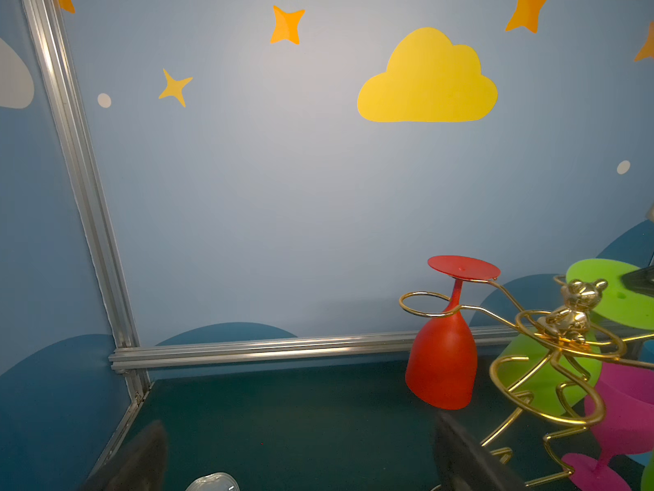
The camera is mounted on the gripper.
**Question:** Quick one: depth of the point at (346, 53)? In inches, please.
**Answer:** 19.1 in or so.

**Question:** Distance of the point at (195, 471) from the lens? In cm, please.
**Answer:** About 36.2 cm from the camera.

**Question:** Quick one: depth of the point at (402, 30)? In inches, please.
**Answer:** Approximately 19.5 in.

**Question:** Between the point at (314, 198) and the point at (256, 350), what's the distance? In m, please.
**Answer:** roughly 0.313 m

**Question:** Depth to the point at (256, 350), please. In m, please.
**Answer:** About 0.549 m from the camera.

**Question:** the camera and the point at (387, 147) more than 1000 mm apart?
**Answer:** no

